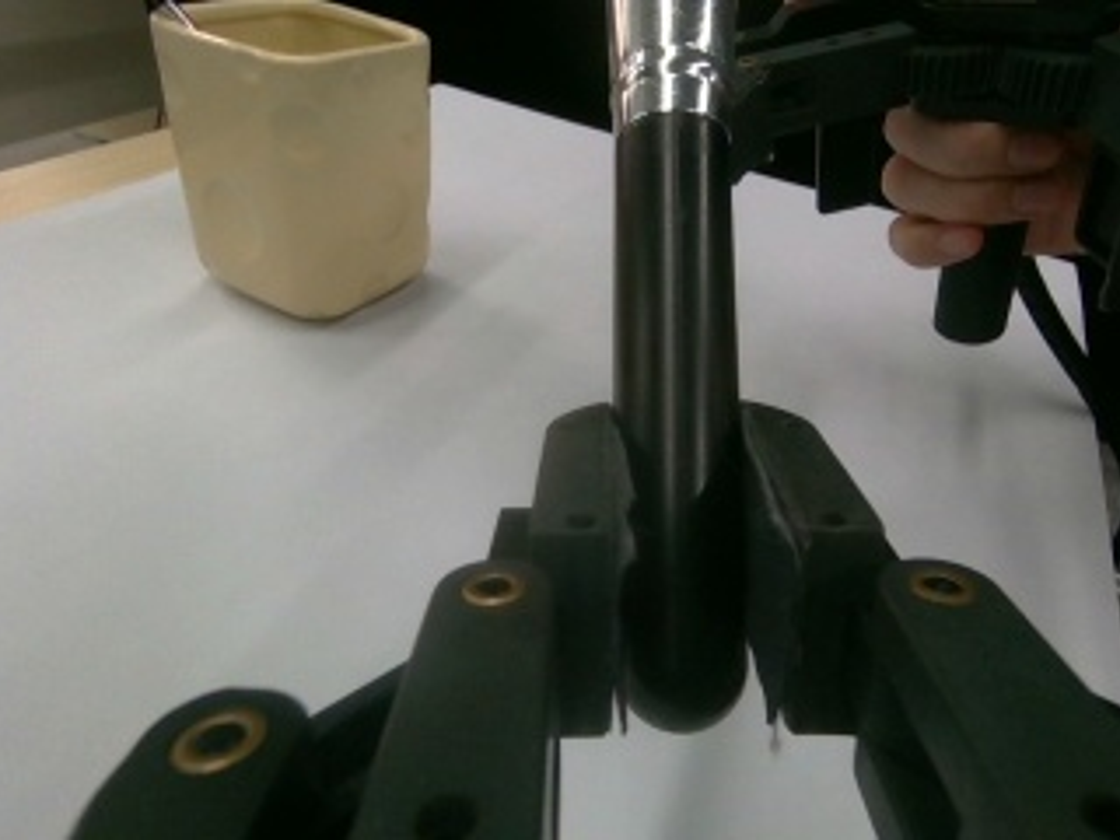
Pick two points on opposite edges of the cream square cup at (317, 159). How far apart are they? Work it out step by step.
Physical size ≈ 9.6 cm
Endpoints: (180, 159), (428, 159)
Size in the image = 428 − 180 = 248 px
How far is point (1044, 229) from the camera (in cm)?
25.1
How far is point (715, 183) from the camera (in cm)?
9.1
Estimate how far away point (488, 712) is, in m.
0.055
